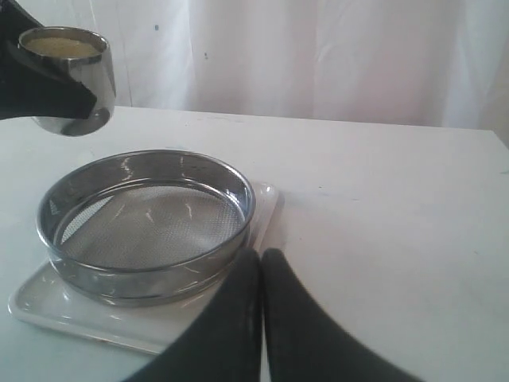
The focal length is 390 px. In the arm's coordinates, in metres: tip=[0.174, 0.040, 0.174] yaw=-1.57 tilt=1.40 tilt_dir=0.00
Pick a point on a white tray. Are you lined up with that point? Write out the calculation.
White tray: pixel (44, 302)
Where the gripper would land, going straight down: below the image
Error right in the image ≈ -0.176 m
Error up in the image ≈ 0.151 m
Image right, in the arm's axes = (cos(yaw), sin(yaw)) = (cos(-1.57), sin(-1.57)) = (0.001, -1.000)
Image up, in the arm's axes = (-sin(yaw), cos(yaw)) = (1.000, 0.001)
Move = error right · image right + error up · image up = -0.176 · (0.001, -1.000) + 0.151 · (1.000, 0.001) = (0.151, 0.176) m
New position = tip + move = (0.174, 0.040) + (0.151, 0.176) = (0.325, 0.216) m
Distance to move = √(0.151² + 0.176²) = 0.232 m
Lined up (within 0.02 m)? 0.232 ≥ 0.02, so no
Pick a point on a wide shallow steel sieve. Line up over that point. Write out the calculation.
Wide shallow steel sieve: pixel (141, 227)
Where the gripper would land, going straight down: below the image
Error right in the image ≈ -0.116 m
Error up in the image ≈ 0.249 m
Image right, in the arm's axes = (cos(yaw), sin(yaw)) = (cos(-1.57), sin(-1.57)) = (0.001, -1.000)
Image up, in the arm's axes = (-sin(yaw), cos(yaw)) = (1.000, 0.001)
Move = error right · image right + error up · image up = -0.116 · (0.001, -1.000) + 0.249 · (1.000, 0.001) = (0.249, 0.116) m
New position = tip + move = (0.174, 0.040) + (0.249, 0.116) = (0.423, 0.156) m
Distance to move = √(0.249² + 0.116²) = 0.275 m
Lined up already (within 0.02 m)? 0.275 ≥ 0.02, so no
